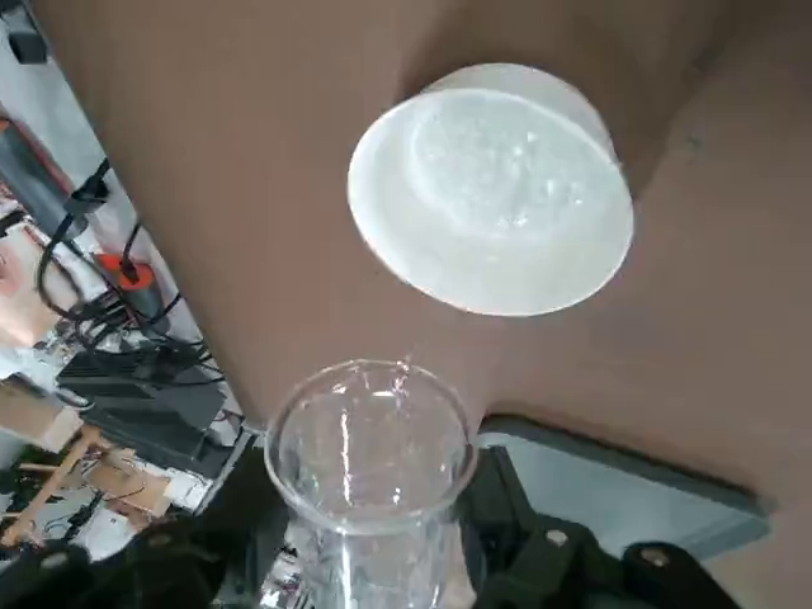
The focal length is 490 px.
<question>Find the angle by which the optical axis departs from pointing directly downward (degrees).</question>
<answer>55</answer>
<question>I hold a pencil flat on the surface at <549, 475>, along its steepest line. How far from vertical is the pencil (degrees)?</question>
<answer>89</answer>
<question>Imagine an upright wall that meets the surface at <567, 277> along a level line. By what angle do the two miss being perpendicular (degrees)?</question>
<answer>47</answer>
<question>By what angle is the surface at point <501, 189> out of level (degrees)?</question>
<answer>3</answer>
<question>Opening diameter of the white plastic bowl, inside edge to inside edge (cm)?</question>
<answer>11.2</answer>
